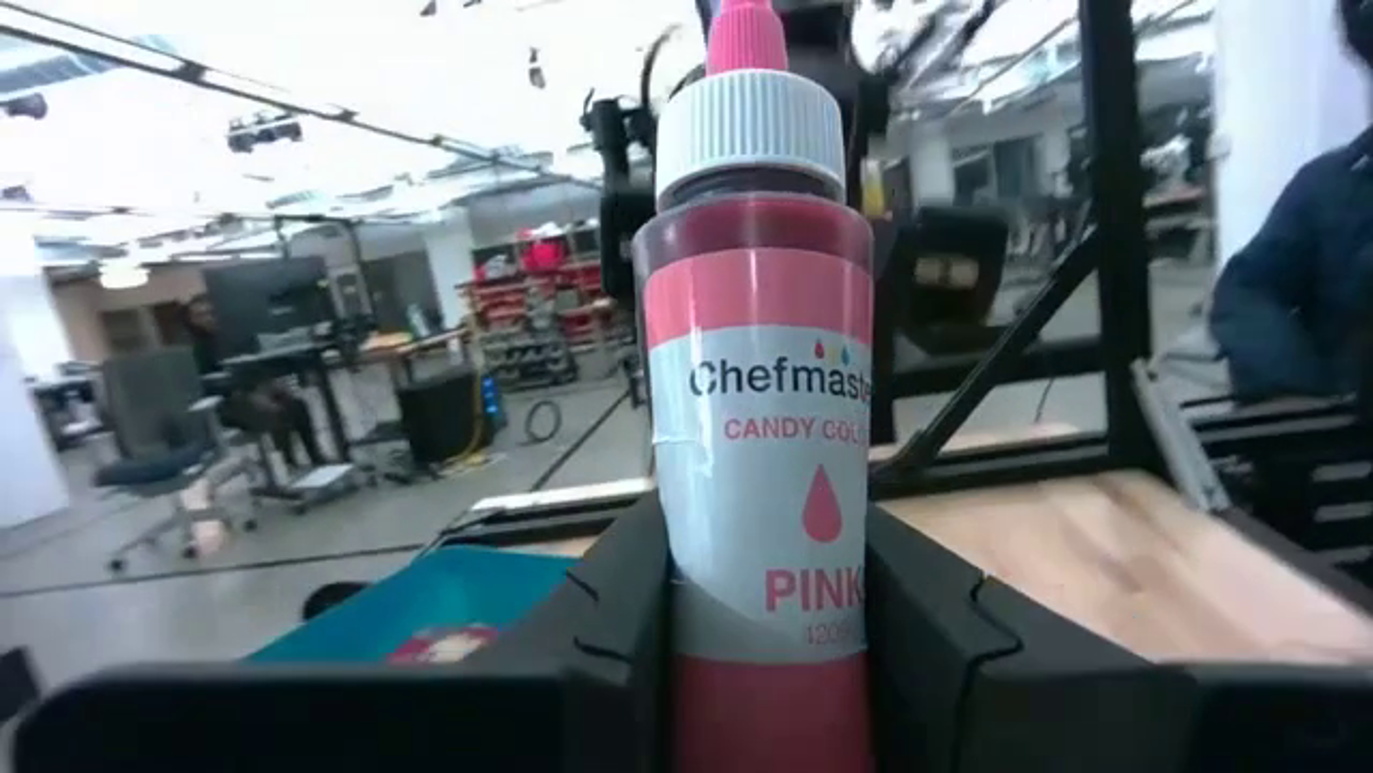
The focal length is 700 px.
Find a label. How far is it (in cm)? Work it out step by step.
Position in the image: (756, 312)
Edge pixels: (758, 250), (758, 662)
Apparent span = 662 − 250 = 412 px
Physical span ≈ 4.3 cm
Distance = focal length × physical span / apparent span = 700 × 4.3 / 412 = 7.3 cm
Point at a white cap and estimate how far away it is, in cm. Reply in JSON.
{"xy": [751, 117], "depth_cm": 7.7}
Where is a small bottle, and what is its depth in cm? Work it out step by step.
Position in the image: (751, 248)
Edge pixels: (650, 392), (869, 383)
Apparent span = √((869 − 650)² + (392 − 383)²) = 219 px
Physical span ≈ 2.4 cm
Distance = focal length × physical span / apparent span = 700 × 2.4 / 219 = 7.7 cm
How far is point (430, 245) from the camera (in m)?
5.340
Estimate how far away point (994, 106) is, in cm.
450.9
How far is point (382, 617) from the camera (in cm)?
55.4
